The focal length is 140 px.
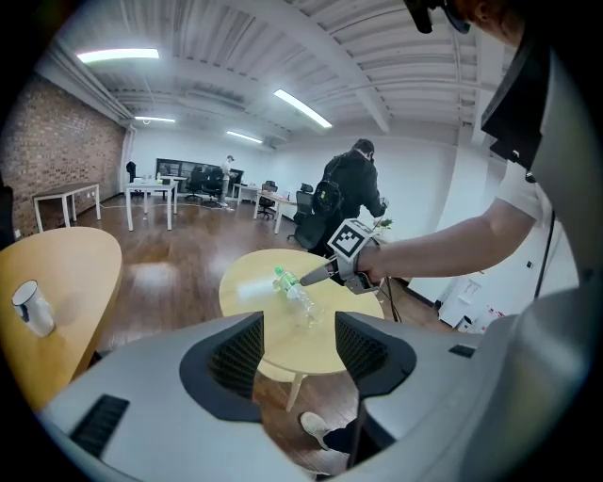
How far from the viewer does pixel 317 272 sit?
0.326 meters

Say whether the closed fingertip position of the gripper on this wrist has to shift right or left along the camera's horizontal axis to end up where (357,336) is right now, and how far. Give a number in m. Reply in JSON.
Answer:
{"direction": "right", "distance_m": 0.032}

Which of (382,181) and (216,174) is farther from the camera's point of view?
(216,174)

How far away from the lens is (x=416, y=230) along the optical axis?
200.4cm

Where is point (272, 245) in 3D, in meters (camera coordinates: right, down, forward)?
(-0.480, 0.117, 2.434)

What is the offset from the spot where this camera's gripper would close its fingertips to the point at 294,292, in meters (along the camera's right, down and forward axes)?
(-0.025, 0.099, 0.276)

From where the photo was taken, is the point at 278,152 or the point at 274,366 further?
the point at 278,152

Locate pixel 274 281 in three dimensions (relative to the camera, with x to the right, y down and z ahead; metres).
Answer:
(-0.087, 0.148, 0.466)

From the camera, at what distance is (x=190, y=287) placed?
42.37 inches

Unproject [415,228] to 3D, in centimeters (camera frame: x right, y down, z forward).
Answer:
(194.7, -17.3, 201.1)

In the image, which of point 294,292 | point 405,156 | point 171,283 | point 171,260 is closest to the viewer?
point 294,292

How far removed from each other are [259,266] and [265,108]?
4027mm

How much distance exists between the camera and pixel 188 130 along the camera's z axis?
314.6 centimetres

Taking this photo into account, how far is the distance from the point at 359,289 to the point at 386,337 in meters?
0.229

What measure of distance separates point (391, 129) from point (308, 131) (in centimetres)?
233.7

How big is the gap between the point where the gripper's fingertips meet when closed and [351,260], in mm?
192

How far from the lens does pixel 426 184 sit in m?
1.804

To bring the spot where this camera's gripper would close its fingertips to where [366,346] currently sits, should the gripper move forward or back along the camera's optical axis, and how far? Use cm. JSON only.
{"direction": "back", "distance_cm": 3.2}

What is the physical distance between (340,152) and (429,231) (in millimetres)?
2453

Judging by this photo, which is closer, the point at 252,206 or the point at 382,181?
the point at 382,181

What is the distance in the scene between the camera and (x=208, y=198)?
4.438m

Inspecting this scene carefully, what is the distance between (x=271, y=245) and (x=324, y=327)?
7.104 feet

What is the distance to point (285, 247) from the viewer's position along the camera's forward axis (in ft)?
8.227

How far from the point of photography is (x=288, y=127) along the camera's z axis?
3.662 m

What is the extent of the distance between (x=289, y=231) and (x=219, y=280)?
7.547ft

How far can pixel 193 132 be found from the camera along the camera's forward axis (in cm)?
329.9

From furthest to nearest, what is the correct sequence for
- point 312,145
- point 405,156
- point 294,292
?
point 312,145 → point 405,156 → point 294,292
